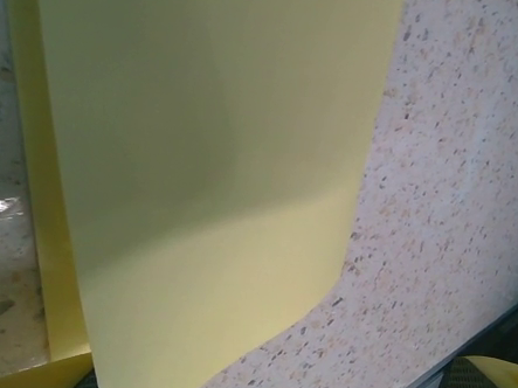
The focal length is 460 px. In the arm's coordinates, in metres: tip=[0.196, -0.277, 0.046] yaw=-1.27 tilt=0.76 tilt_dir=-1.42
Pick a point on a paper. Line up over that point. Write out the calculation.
Paper: at (210, 162)
Spot straight below the gripper: (192, 289)
Gap right in the image ≈ 0.010 m
Gap up in the image ≈ 0.032 m
Image right, in the arm's axes = (cos(yaw), sin(yaw)) = (cos(-1.27), sin(-1.27)) = (0.296, -0.955)
Image up, in the arm's axes = (-sin(yaw), cos(yaw)) = (0.955, 0.296)
Move = gap right * image right + gap up * image up = 0.010 * (0.296, -0.955) + 0.032 * (0.955, 0.296) = (0.034, 0.000) m
Target = tip + move = (0.196, -0.277) + (0.034, 0.000) = (0.230, -0.277) m
Distance to move = sqrt(0.034^2 + 0.000^2) = 0.034 m
Lined up to begin with (within 0.02 m)? 0.034 >= 0.02, so no
